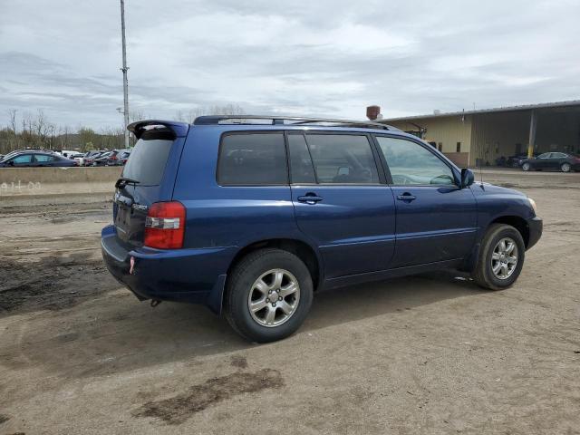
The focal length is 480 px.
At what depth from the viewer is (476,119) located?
4344 centimetres

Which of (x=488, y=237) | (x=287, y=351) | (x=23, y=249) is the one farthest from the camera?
(x=23, y=249)

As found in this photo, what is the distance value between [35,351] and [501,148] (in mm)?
49780

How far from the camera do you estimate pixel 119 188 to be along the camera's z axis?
177 inches

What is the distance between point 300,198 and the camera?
13.4ft

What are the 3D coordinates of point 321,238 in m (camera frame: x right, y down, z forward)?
(0.27, 0.18, 4.16)

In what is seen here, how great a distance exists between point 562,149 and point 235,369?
177 ft

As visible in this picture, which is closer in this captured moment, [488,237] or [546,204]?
[488,237]

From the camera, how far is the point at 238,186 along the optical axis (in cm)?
388

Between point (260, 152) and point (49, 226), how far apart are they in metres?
7.84

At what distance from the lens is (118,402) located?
123 inches

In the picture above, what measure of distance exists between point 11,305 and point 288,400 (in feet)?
11.7

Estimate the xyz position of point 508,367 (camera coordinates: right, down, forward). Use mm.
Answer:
(1614, 1106, 3545)

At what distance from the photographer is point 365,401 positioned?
3.12 metres

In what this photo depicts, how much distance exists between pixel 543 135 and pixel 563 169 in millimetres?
18115

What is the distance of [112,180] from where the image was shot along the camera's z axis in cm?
1563

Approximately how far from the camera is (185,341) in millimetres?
4156

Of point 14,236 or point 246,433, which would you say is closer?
point 246,433

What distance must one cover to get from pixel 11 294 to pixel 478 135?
45046 mm

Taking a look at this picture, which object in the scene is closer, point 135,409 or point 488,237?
point 135,409

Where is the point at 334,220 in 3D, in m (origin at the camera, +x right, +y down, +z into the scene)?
(0.39, 0.03, 4.21)

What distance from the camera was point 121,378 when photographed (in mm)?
3479

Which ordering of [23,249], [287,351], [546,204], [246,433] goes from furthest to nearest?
1. [546,204]
2. [23,249]
3. [287,351]
4. [246,433]
